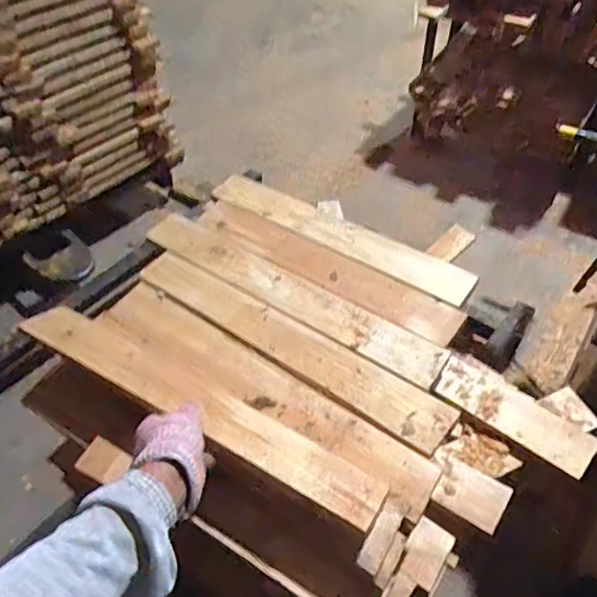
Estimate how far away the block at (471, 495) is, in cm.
71.9
